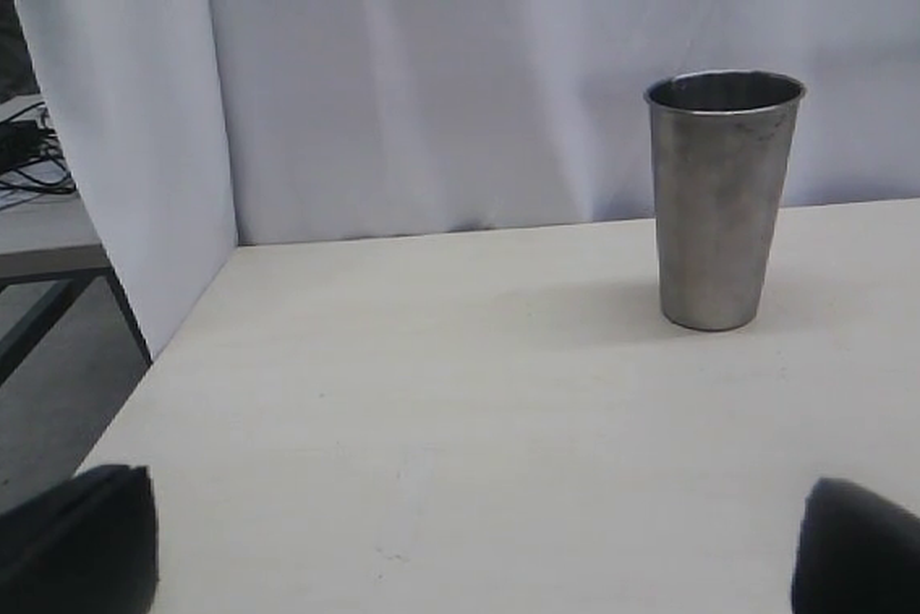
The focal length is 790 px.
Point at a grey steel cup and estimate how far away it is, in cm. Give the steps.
Pixel: (719, 195)
Edges: (724, 71), (732, 327)
Apparent size = sqrt((732 - 724)^2 + (327 - 71)^2) = 256 px
Actual size: about 16.0 cm
Distance = focal length * actual size / apparent size = 790 * 16.0 / 256 = 49.4 cm
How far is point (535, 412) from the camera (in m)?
0.462
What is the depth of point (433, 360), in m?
0.521
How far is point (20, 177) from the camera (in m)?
0.957
